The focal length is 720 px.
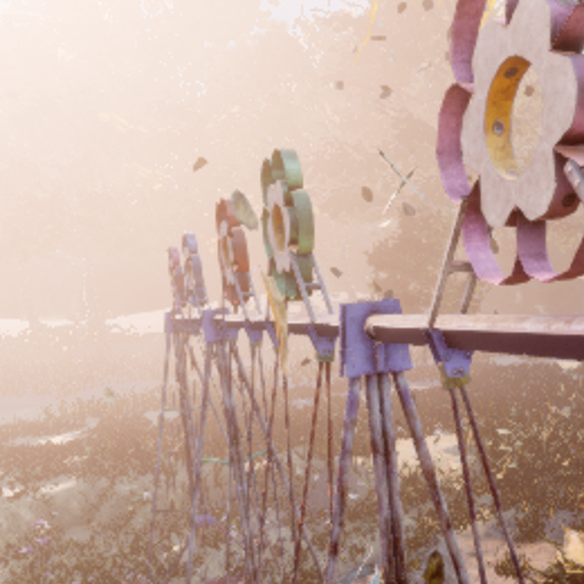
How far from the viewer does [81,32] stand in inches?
2578

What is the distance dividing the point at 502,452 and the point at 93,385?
126 feet

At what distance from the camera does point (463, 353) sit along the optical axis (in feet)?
10.6

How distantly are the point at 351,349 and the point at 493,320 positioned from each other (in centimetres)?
147

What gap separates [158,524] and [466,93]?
66.2ft

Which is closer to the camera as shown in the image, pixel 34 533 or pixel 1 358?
pixel 34 533

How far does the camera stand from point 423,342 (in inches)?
136

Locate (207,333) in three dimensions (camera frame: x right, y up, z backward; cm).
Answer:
(-106, -63, -1002)

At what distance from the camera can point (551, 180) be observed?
7.78ft

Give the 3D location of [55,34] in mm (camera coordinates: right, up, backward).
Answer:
(-17708, 18965, -66428)

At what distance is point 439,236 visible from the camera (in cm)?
3887

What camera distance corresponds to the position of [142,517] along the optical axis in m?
21.5

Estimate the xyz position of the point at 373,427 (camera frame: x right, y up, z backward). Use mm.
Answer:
(500, -820, -4241)

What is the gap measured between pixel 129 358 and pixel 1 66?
23.5 m

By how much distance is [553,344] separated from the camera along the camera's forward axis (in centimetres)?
238

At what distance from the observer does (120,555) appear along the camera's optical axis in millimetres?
18501

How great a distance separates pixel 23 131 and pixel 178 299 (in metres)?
51.5

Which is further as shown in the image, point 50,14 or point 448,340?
point 50,14

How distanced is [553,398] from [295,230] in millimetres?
25526

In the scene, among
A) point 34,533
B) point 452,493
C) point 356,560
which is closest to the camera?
point 356,560

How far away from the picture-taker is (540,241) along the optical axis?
261 cm

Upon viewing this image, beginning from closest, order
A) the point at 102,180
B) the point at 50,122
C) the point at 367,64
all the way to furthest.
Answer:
the point at 367,64 → the point at 50,122 → the point at 102,180

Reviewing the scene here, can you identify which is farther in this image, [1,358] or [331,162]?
[1,358]
